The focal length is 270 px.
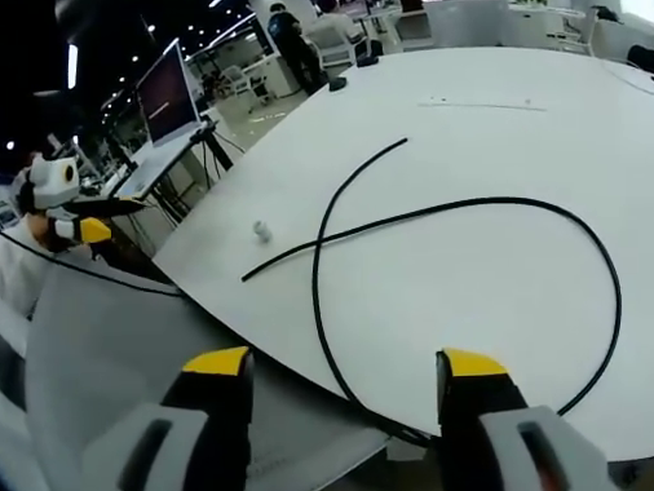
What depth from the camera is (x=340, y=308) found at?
29.5 centimetres

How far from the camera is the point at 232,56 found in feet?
14.843

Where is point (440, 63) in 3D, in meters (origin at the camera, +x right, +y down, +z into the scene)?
(0.365, -0.602, 0.697)

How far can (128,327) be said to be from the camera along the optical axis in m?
0.264

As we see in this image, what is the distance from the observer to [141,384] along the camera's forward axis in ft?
0.642

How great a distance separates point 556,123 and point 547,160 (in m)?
0.139

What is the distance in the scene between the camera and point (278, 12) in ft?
8.155

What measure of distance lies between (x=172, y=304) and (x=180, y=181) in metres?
2.406

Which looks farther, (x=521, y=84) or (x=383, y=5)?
(x=383, y=5)

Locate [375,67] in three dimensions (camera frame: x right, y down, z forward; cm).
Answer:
(17.6, -68.6, 87.8)

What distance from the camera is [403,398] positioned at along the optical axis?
205 millimetres

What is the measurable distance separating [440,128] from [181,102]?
0.625 m

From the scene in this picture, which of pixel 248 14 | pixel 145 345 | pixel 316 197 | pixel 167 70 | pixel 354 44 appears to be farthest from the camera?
pixel 248 14

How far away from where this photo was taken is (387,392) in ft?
0.706

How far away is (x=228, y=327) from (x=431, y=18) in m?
1.465

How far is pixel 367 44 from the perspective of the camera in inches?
86.97

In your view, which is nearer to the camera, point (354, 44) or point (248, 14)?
point (354, 44)

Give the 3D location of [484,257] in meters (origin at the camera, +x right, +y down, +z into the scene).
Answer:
(0.167, 0.015, 0.257)

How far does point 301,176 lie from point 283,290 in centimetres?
25.2

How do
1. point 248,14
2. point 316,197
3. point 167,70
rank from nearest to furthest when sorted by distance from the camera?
point 316,197 → point 167,70 → point 248,14

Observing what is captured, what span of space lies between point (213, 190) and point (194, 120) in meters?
0.192

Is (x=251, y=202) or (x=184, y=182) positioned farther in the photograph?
(x=184, y=182)

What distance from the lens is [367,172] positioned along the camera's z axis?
435 mm
